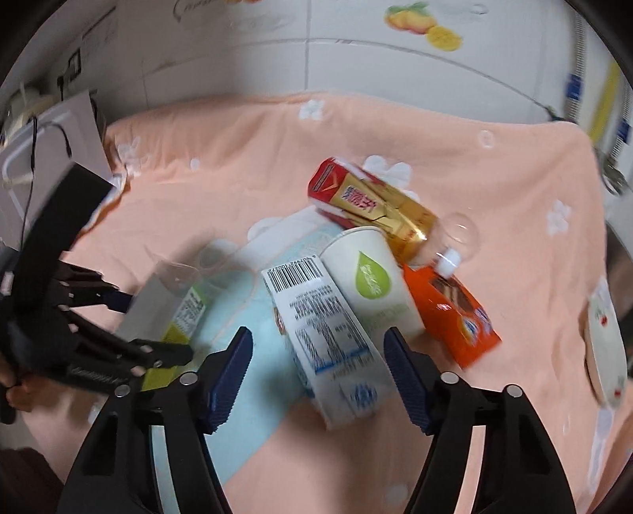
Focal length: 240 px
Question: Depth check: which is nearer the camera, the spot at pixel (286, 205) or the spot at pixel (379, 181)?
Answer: That would be the spot at pixel (379, 181).

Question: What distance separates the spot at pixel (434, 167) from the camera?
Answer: Roughly 0.269 metres from the viewpoint.

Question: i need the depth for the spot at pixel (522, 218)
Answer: 0.217 metres, roughly.

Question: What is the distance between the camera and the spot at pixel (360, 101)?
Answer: It's roughly 0.255 metres from the lens.

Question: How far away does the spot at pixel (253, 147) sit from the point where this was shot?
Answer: 0.312 metres or so.

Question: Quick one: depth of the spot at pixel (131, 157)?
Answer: Its depth is about 0.363 metres.

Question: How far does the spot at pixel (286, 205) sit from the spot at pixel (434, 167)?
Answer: 0.204 metres or so.

